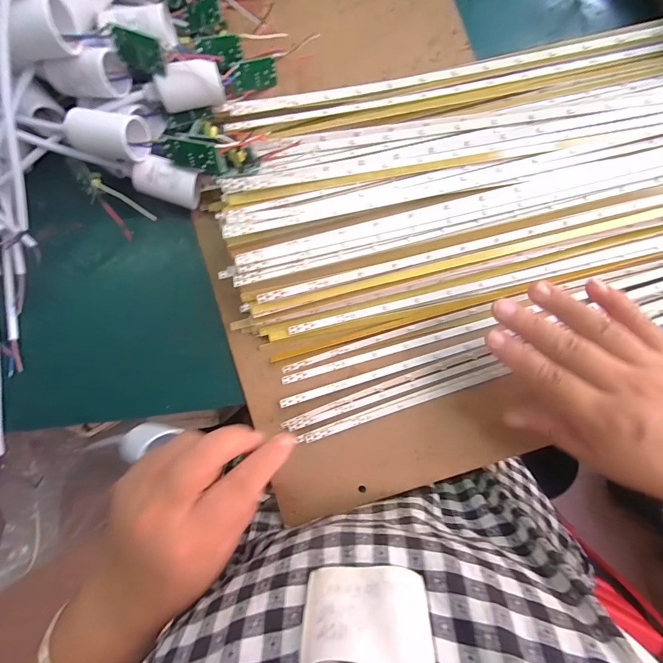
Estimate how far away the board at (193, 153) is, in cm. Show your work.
Opposite edges: (159, 143), (225, 163)
Real span: about 4.9 cm
Span in the image = sqrt((225 - 159)^2 + (163 - 143)^2) = 69 px
Focal length: about 330 px
Depth = focal length * real span / span in the image = 330 * 4.9 / 69 = 23.4 cm
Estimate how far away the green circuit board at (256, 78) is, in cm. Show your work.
Opposite edges: (231, 76), (277, 76)
Real span: about 3.7 cm
Span in the image = 277 - 231 = 46 px
Depth = focal length * real span / span in the image = 330 * 3.7 / 46 = 26.5 cm
